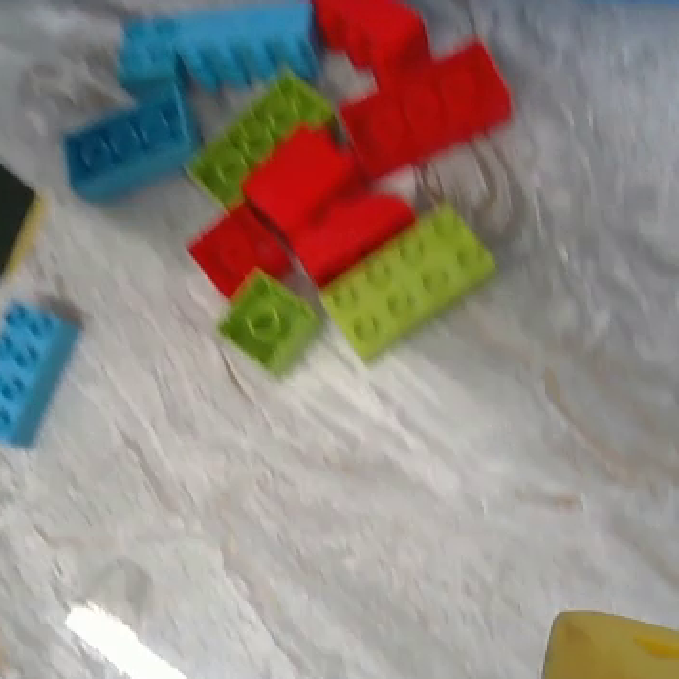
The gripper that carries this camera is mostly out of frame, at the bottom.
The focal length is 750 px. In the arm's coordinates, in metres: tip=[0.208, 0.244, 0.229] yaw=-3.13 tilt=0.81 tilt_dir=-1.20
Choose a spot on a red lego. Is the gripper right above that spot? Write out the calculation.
Red lego: pixel (454, 98)
Where the gripper would land: (440, 617)
Offset right in the image ≈ 0.027 m
Offset up in the image ≈ 0.201 m
Image right, in the arm's axes = (cos(yaw), sin(yaw)) = (cos(-3.13), sin(-3.13)) = (-1.000, -0.012)
Image up, in the arm's axes = (-sin(yaw), cos(yaw)) = (0.012, -1.000)
Move = offset right × image right + offset up × image up = 0.027 × (-1.000, -0.012) + 0.201 × (0.012, -1.000) = (-0.025, -0.201) m
Target = tip + move = (0.208, 0.244) + (-0.025, -0.201) = (0.183, 0.043) m
Distance to move = √((-0.025)² + (-0.201)²) = 0.203 m
Lined up (within 0.02 m)? 0.203 ≥ 0.02, so no
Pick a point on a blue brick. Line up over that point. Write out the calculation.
Blue brick: pixel (33, 347)
Where the gripper would land: (440, 617)
Offset right in the image ≈ -0.172 m
Offset up in the image ≈ 0.122 m
Image right, in the arm's axes = (cos(yaw), sin(yaw)) = (cos(-3.13), sin(-3.13)) = (-1.000, -0.012)
Image up, in the arm's axes = (-sin(yaw), cos(yaw)) = (0.012, -1.000)
Move = offset right × image right + offset up × image up = -0.172 × (-1.000, -0.012) + 0.122 × (0.012, -1.000) = (0.173, -0.120) m
Target = tip + move = (0.208, 0.244) + (0.173, -0.120) = (0.381, 0.124) m
Distance to move = √(0.173² + (-0.120)²) = 0.211 m
Lined up to begin with (within 0.02 m)? 0.211 ≥ 0.02, so no
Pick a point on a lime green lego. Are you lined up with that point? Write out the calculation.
Lime green lego: pixel (437, 261)
Where the gripper would land: (440, 617)
Offset right in the image ≈ 0.014 m
Offset up in the image ≈ 0.134 m
Image right, in the arm's axes = (cos(yaw), sin(yaw)) = (cos(-3.13), sin(-3.13)) = (-1.000, -0.012)
Image up, in the arm's axes = (-sin(yaw), cos(yaw)) = (0.012, -1.000)
Move = offset right × image right + offset up × image up = 0.014 × (-1.000, -0.012) + 0.134 × (0.012, -1.000) = (-0.012, -0.134) m
Target = tip + move = (0.208, 0.244) + (-0.012, -0.134) = (0.196, 0.110) m
Distance to move = √((-0.012)² + (-0.134)²) = 0.135 m
Lined up (within 0.02 m)? 0.135 ≥ 0.02, so no
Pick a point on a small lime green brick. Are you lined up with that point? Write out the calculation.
Small lime green brick: pixel (270, 322)
Where the gripper would land: (440, 617)
Offset right in the image ≈ -0.057 m
Offset up in the image ≈ 0.119 m
Image right, in the arm's axes = (cos(yaw), sin(yaw)) = (cos(-3.13), sin(-3.13)) = (-1.000, -0.012)
Image up, in the arm's axes = (-sin(yaw), cos(yaw)) = (0.012, -1.000)
Move = offset right × image right + offset up × image up = -0.057 × (-1.000, -0.012) + 0.119 × (0.012, -1.000) = (0.058, -0.118) m
Target = tip + move = (0.208, 0.244) + (0.058, -0.118) = (0.266, 0.126) m
Distance to move = √(0.058² + (-0.118)²) = 0.131 m
Lined up (within 0.02 m)? 0.131 ≥ 0.02, so no
